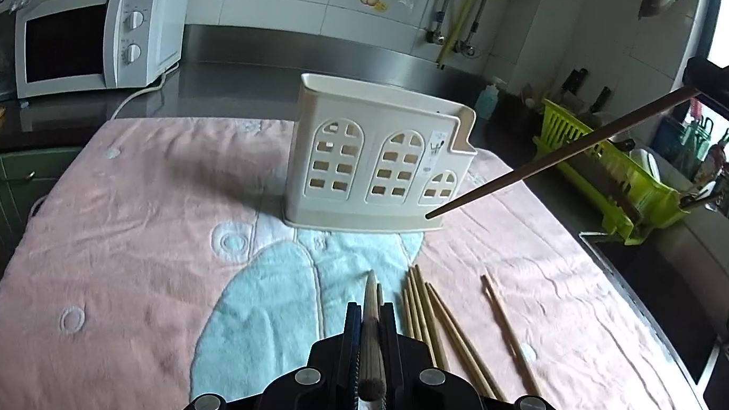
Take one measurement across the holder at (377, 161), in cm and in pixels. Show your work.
True size: about 15.7 cm
Opposite edges: (369, 231), (392, 87)
Size in pixels = sqrt((392 - 369)^2 + (231 - 87)^2) = 146 px
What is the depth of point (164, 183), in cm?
31.7
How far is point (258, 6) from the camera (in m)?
0.776
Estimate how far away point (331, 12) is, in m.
0.862
